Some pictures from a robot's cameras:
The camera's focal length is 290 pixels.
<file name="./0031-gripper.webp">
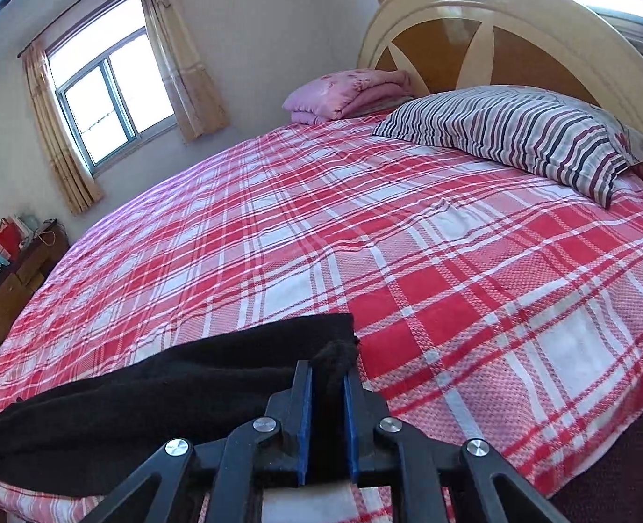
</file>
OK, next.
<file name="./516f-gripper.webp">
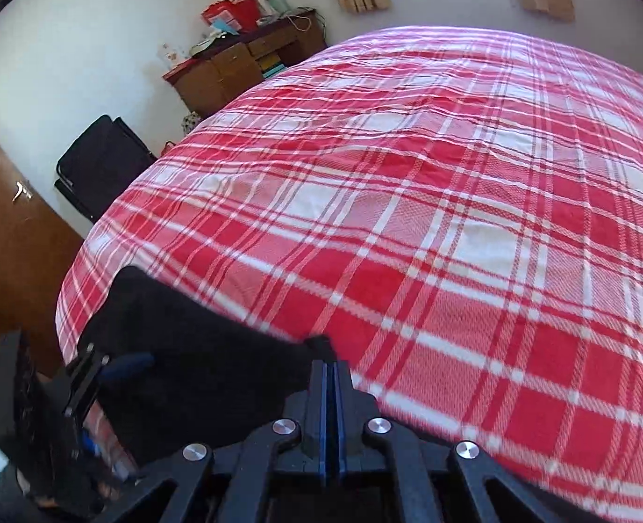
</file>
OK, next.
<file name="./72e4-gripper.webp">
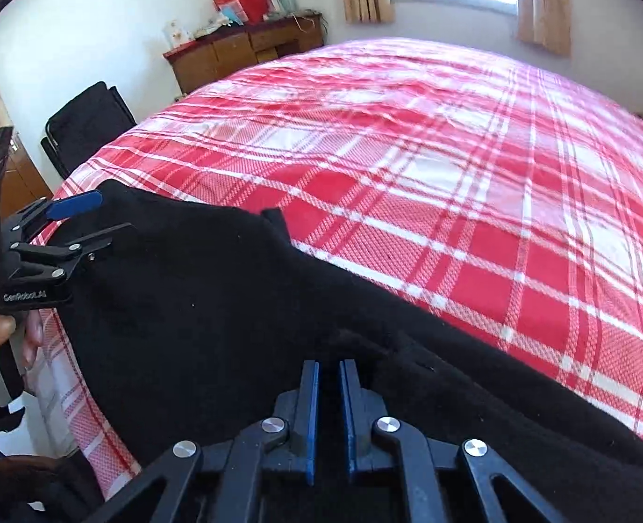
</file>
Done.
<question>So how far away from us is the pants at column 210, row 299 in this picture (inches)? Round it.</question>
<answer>Approximately 6in</answer>
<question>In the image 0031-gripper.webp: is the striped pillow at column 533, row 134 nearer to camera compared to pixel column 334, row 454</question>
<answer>No</answer>
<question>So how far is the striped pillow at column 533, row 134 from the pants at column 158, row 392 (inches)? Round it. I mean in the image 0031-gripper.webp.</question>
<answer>Approximately 20in</answer>
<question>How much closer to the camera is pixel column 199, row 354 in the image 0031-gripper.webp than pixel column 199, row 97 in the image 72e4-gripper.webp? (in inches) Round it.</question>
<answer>13in</answer>
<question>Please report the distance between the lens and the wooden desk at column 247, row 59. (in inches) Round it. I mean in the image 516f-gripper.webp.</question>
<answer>Approximately 59in</answer>
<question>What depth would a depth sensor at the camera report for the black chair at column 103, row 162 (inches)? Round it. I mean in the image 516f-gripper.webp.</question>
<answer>Approximately 54in</answer>
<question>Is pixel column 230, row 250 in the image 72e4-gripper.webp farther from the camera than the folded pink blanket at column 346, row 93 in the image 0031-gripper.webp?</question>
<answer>No</answer>
